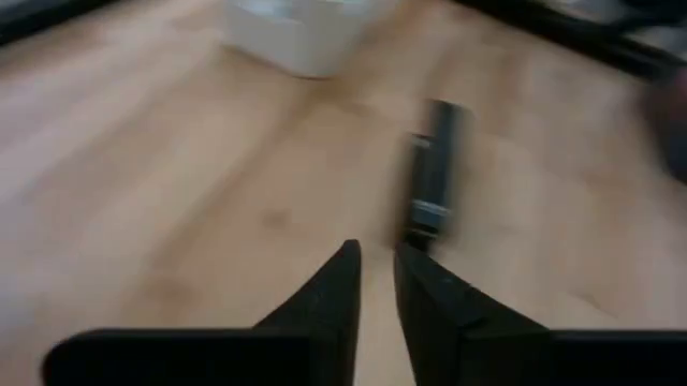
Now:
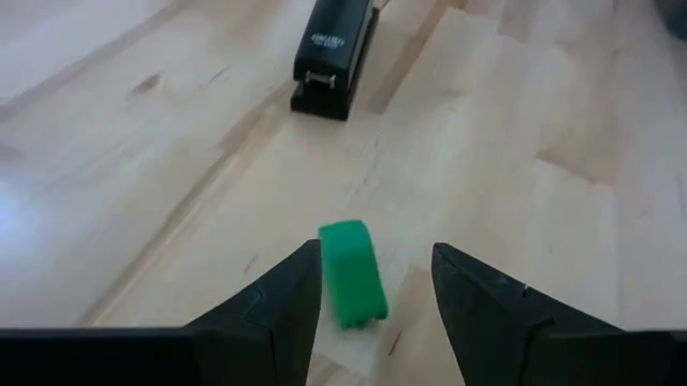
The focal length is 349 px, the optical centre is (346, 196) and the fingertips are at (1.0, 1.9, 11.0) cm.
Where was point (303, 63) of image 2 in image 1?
[411, 222]
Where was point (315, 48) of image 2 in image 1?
[419, 211]
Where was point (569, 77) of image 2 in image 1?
[593, 214]
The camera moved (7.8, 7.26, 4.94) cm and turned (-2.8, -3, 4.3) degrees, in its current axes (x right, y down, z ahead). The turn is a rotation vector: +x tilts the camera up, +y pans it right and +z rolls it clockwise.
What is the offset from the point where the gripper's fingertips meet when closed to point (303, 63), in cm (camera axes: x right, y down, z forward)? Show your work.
Match in image 1: (411, 222)
Lens distortion: small
With the camera's turn undone = (411, 222) rotated by (2.8, 3, -4.3) degrees = (431, 199)
Shift in y = 199 − 63 = 136 px
Pixels from centre = 199 − 196 = 3 px
Depth = (focal length × move down − pixels from centre × move ahead) / shift = (349 × 7.26 − 3 × 4.94) / 136 = (2533.74 − 14.82) / 136 = 2518.92 / 136 = 18.5 cm
Right of the camera = (x − centre x) × depth / focal length = (303 − 346) × 18.5 / 349 = -2.3 cm
Down from the camera = (y − centre y) × depth / focal length = (63 − 196) × 18.5 / 349 = -7.1 cm
Offset = (right, down, depth) − fingertips = (-2.3, -7.1, 18.5) − (1.0, 1.9, 11.0) = (-3.3, -9.0, 7.5) cm
Is that point where the fingertips would close? no
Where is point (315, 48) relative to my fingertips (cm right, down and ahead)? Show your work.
Match in image 1: (419, 211)
Lens distortion: small
With the camera's turn undone = (419, 211) rotated by (2.8, 3, -4.3) degrees = (439, 188)
Shift in y = 188 − 48 = 140 px
Pixels from centre = 188 − 196 = -8 px
Depth = (focal length × move down − pixels from centre × move ahead) / shift = (349 × 7.26 − (-8) × 4.94) / 140 = (2533.74 − (-39.52)) / 140 = 2573.26 / 140 = 18.4 cm
Right of the camera = (x − centre x) × depth / focal length = (315 − 346) × 18.4 / 349 = -1.6 cm
Down from the camera = (y − centre y) × depth / focal length = (48 − 196) × 18.4 / 349 = -7.8 cm
Offset = (right, down, depth) − fingertips = (-1.6, -7.8, 18.4) − (1.0, 1.9, 11.0) = (-2.6, -9.7, 7.4) cm
Is that point where the fingertips would close? no
